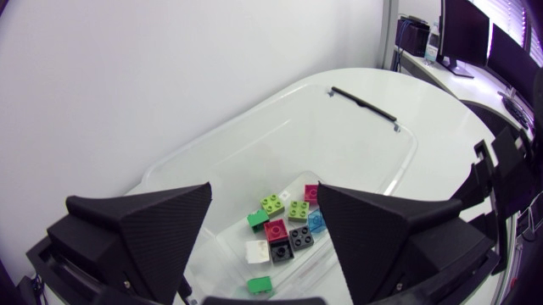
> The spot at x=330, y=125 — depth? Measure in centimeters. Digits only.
29.0
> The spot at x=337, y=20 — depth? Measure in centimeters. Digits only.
68.6
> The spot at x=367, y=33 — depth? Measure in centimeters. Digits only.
95.1
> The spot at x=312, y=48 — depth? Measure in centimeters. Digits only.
65.9
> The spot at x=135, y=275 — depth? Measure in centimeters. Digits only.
3.7
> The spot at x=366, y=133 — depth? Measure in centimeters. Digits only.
23.9
